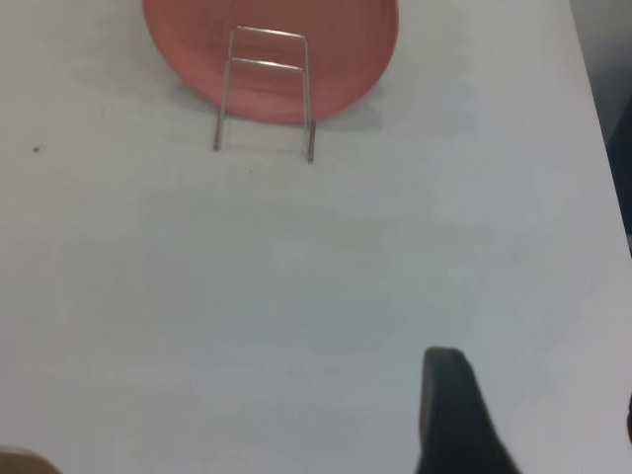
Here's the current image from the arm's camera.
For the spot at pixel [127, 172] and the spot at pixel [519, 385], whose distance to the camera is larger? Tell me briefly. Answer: The spot at pixel [127, 172], by depth.
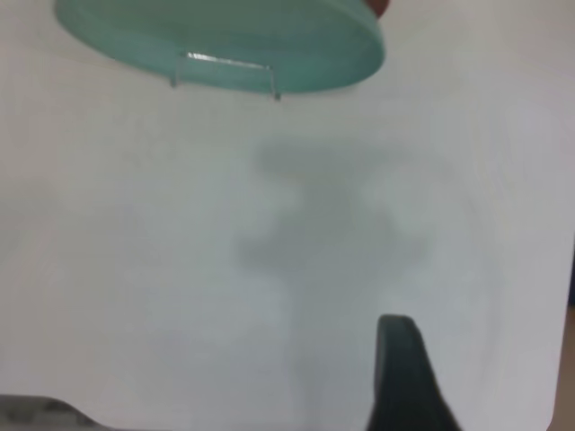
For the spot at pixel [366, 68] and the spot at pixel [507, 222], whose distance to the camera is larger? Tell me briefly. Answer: The spot at pixel [507, 222], by depth.
